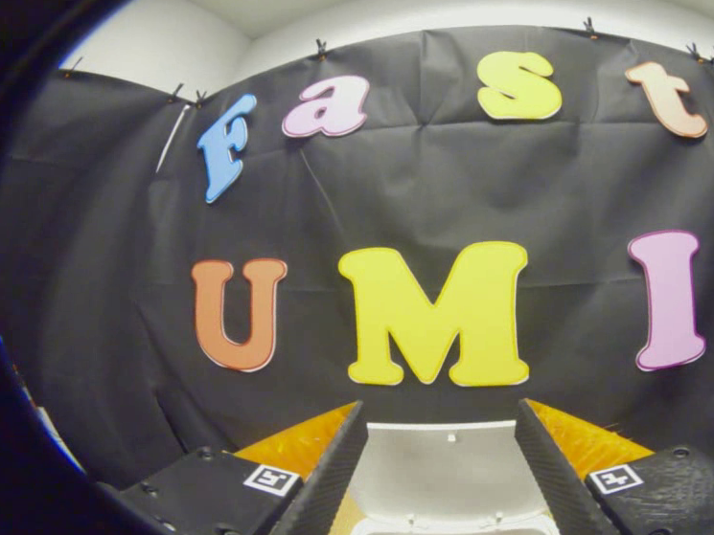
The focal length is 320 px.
The spot at (440, 324) is how far from the spot at (384, 126)?
A: 0.48m B: 0.27m
Answer: A
Please determine how far apart the spot at (398, 382) and the spot at (298, 274) are.
A: 0.21m B: 0.32m C: 0.10m D: 0.14m
Answer: B
At what distance from the camera does the spot at (384, 126) appear?
A: 0.60m B: 0.90m
Answer: A
how far apart the spot at (291, 91) and the spot at (437, 237)
A: 2.42m B: 1.24m C: 0.64m
Answer: C
How much greater is the camera distance to the spot at (291, 91) than to the spot at (398, 382)?
A: 0.11m B: 0.17m
Answer: B
With the spot at (649, 327) as zero, what's the depth of the spot at (298, 274)?
A: 0.79m B: 0.49m C: 0.30m
Answer: C
Give the depth of the spot at (437, 237) relative to the camera.
A: 1.16m B: 5.45m C: 2.51m D: 0.54m
Answer: D
Tell me the distance from the viewpoint to the spot at (440, 324).
A: 0.08m B: 0.14m C: 0.27m D: 0.52m
Answer: D
